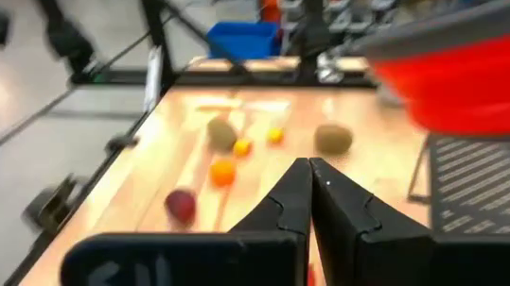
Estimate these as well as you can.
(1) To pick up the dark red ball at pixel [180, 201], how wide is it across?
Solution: 0.038 metres
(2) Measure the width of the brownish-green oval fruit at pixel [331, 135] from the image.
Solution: 0.067 metres
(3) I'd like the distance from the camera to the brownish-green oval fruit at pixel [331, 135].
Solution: 0.545 metres
